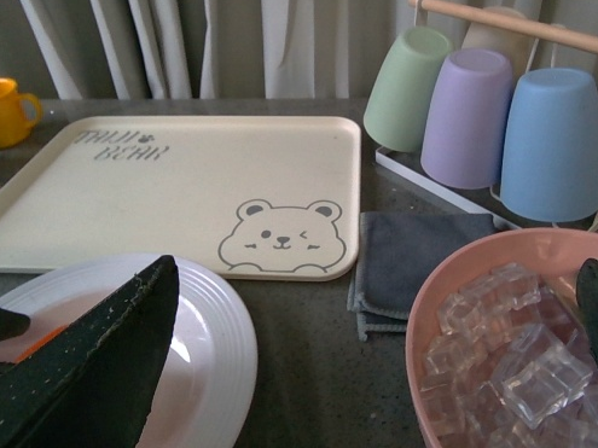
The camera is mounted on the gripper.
Operator: If the frame stays fixed, which way must the picture move to put the grey cloth located at [404, 245] in the centre, left or right?
a: right b: left
Robot: b
Operator: Which side of the frame, right or left, is free of the grey cloth located at [404, 245]?
a: right b: left
Robot: b
Operator: In a right-to-left scan of the image, is the white ridged plate located at [205, 388] met before or after the midpoint?
a: before b: after
Robot: b
